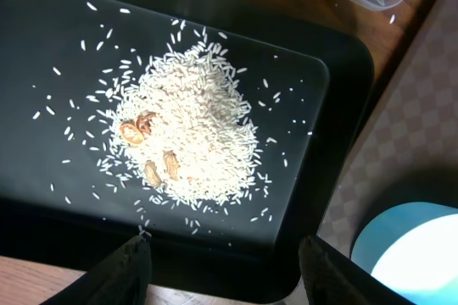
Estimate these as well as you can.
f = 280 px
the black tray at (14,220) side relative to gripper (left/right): left
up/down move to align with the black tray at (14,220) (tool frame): 2.5 in down
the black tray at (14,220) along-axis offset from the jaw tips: 3.5 in
